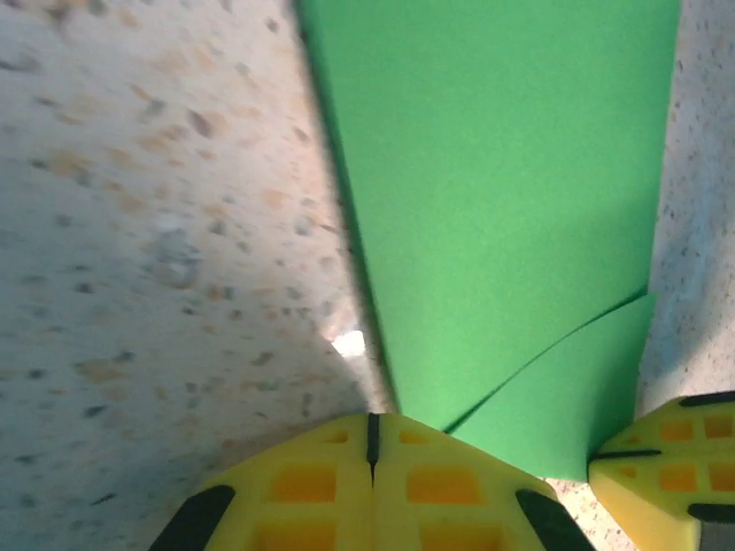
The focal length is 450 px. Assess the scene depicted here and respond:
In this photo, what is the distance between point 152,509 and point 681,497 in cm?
14.2

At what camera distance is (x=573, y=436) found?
0.14 metres

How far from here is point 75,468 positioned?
65 millimetres

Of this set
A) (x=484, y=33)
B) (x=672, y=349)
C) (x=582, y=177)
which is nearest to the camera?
(x=484, y=33)

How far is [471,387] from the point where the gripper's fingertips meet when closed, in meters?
0.03

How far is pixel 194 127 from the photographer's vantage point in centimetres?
6.2

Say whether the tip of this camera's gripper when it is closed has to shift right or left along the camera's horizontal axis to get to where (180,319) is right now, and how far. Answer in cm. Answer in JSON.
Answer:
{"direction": "left", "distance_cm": 3.0}

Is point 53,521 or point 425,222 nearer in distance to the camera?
point 53,521

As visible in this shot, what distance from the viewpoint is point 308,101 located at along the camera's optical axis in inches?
2.77

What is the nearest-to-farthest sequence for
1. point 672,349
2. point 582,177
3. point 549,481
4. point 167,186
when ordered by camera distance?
point 167,186 → point 582,177 → point 549,481 → point 672,349

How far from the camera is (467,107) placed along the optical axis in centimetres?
8.8

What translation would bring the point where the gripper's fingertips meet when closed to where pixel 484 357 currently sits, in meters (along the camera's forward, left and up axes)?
(0.016, -0.027, 0.014)

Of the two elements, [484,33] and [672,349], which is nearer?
[484,33]

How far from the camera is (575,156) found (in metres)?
0.11

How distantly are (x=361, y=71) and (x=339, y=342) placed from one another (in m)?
0.05

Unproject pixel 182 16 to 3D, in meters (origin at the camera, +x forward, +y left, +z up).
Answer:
(0.058, 0.024, 0.034)

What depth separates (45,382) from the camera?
6.0 centimetres

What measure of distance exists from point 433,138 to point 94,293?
2.46 inches

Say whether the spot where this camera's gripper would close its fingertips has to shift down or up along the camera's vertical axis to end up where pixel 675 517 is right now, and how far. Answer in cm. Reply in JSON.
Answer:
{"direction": "down", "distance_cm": 3.4}

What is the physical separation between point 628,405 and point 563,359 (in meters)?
0.06

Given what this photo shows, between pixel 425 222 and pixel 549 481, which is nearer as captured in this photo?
pixel 425 222

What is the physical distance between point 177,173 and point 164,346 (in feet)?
0.09

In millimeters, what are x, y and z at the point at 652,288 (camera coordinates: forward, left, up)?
(152, -98, -5)

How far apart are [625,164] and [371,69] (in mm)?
86

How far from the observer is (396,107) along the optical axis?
79 mm

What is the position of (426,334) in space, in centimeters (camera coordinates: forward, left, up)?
(9.7, -1.3, -1.3)

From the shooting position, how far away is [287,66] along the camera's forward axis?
67 mm
